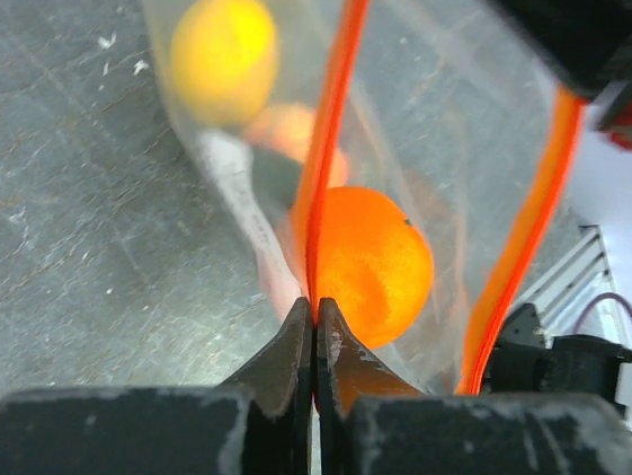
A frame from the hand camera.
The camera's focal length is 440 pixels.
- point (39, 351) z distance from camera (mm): 264
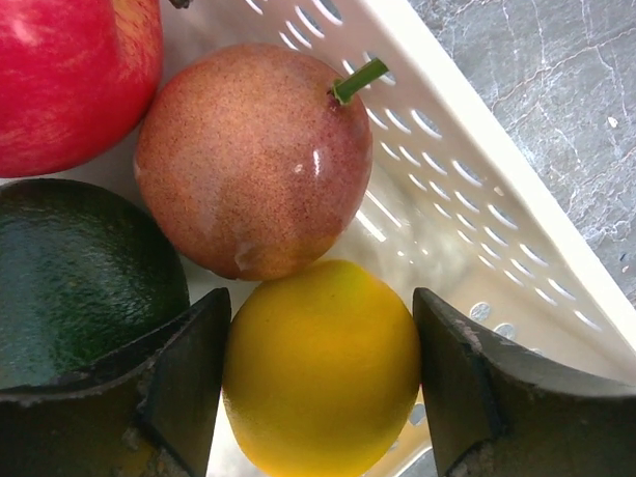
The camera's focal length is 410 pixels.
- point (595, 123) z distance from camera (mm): 164
